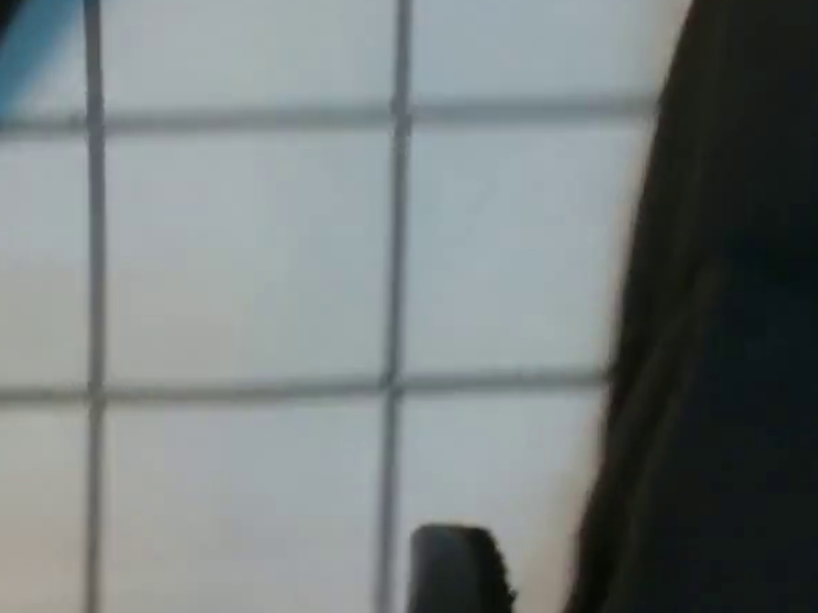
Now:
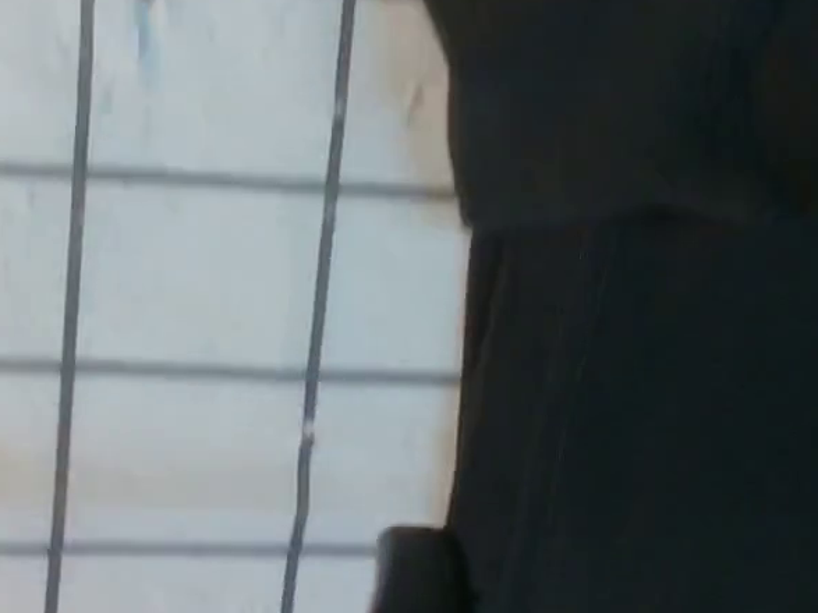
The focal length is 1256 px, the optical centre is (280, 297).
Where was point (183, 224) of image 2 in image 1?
out of view
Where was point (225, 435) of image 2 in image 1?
out of view
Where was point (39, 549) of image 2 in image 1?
out of view
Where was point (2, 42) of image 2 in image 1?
out of view
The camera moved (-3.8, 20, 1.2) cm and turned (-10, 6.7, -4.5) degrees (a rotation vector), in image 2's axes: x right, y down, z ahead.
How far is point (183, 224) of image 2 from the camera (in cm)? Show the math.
Match in image 1: out of view, so can't triangulate
Depth by eye: about 23.2 cm
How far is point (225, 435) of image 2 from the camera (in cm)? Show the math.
Match in image 1: out of view, so can't triangulate
Depth by eye: about 24.4 cm
